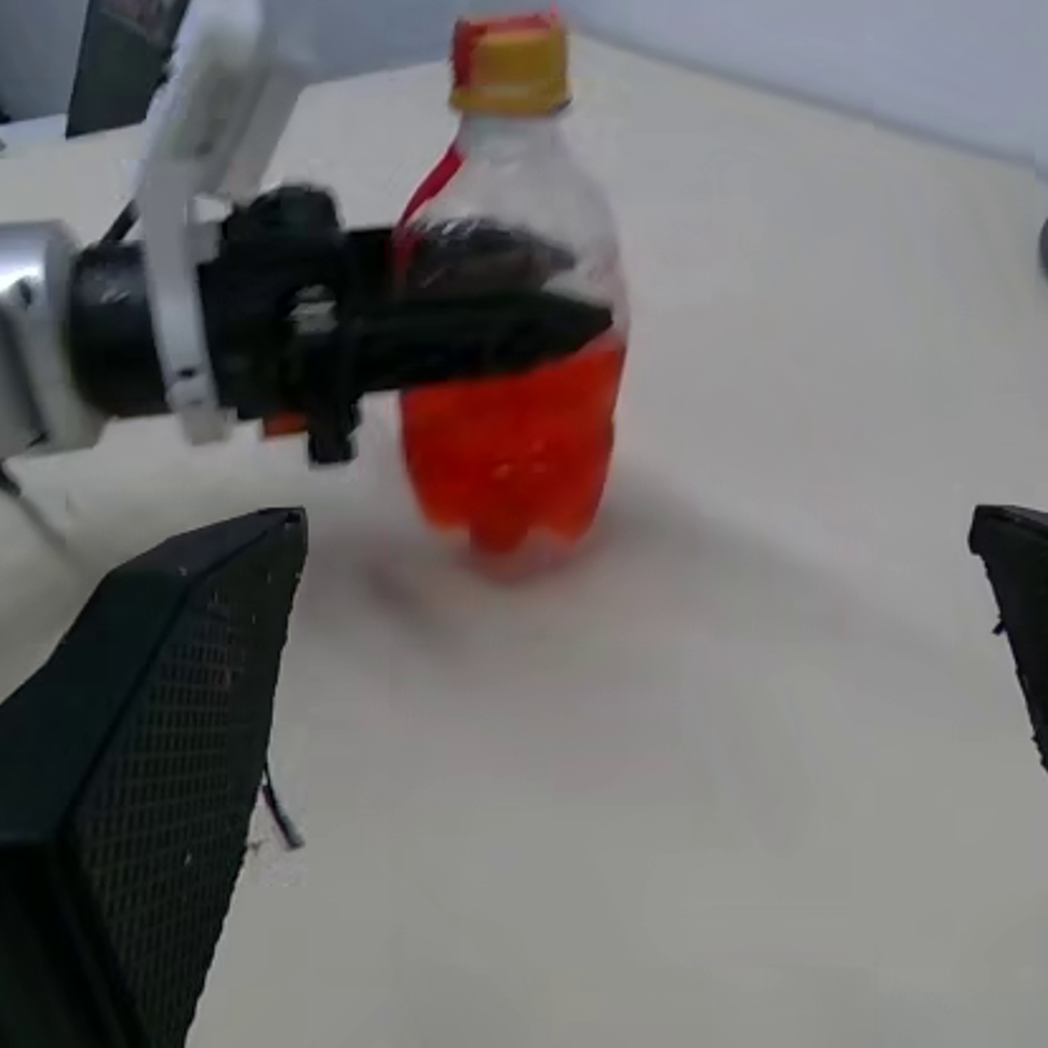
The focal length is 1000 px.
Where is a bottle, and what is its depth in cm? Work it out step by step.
Position in the image: (508, 455)
Edges: (499, 18), (521, 545)
Apparent size = √((521 - 499)² + (545 - 18)²) = 527 px
Actual size ≈ 16.0 cm
Depth = focal length × actual size / apparent size = 1000 × 16.0 / 527 = 30.4 cm
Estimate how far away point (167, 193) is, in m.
0.25
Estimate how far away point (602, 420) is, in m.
0.32
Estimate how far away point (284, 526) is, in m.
0.10
